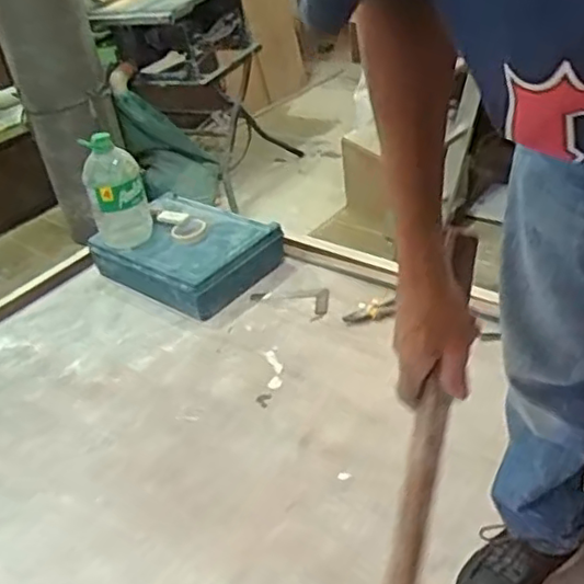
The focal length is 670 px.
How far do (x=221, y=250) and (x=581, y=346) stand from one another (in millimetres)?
1154

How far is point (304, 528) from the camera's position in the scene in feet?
3.952

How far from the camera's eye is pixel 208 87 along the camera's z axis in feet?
9.147

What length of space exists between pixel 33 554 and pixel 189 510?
0.290 metres

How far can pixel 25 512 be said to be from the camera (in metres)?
1.280

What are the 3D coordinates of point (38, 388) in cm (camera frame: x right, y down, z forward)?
(-60.8, 23.1, 157.8)

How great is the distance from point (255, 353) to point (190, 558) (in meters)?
0.540

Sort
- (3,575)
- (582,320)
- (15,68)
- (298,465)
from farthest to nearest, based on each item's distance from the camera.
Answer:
(15,68) > (298,465) > (3,575) > (582,320)

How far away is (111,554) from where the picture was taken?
3.895ft

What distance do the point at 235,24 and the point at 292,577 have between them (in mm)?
2213

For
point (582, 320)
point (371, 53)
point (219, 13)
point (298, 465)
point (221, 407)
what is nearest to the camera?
point (371, 53)

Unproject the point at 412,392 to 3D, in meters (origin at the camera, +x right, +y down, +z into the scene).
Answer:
(0.107, 0.090, 0.610)

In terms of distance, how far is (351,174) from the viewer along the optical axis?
106.10 inches

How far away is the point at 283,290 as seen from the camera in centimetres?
183.2

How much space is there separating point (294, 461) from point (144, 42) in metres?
1.885

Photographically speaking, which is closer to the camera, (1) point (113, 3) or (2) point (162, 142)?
(1) point (113, 3)

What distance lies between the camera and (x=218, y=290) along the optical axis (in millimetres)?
1680

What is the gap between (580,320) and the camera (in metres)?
0.707

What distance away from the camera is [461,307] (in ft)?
1.859

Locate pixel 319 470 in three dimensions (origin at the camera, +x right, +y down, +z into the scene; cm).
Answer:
(5.1, 34.3, 130.1)

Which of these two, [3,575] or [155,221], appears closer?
[3,575]

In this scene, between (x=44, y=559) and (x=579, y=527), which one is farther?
(x=44, y=559)

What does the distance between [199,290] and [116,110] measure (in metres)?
1.202
